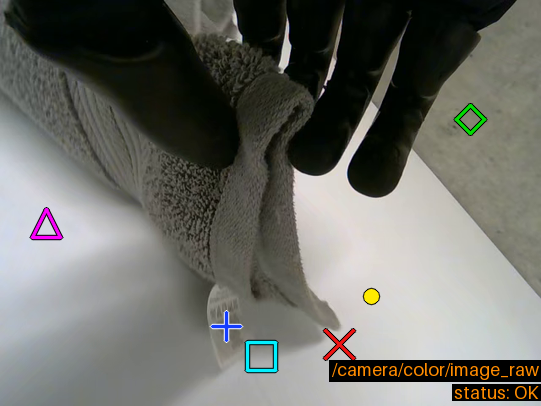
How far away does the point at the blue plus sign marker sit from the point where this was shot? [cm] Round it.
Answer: The distance from the camera to the point at the blue plus sign marker is 20 cm.
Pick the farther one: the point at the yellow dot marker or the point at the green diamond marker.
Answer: Of the point at the yellow dot marker and the point at the green diamond marker, the one farther from the camera is the point at the green diamond marker.
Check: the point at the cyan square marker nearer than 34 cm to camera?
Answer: yes
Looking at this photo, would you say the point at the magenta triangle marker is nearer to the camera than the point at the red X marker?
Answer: yes
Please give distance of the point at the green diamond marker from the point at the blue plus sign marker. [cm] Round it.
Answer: The 3D distance between the point at the green diamond marker and the point at the blue plus sign marker comes to 56 cm.
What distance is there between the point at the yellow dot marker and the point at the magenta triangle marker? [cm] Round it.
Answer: Going straight from the point at the yellow dot marker to the point at the magenta triangle marker covers 25 cm.
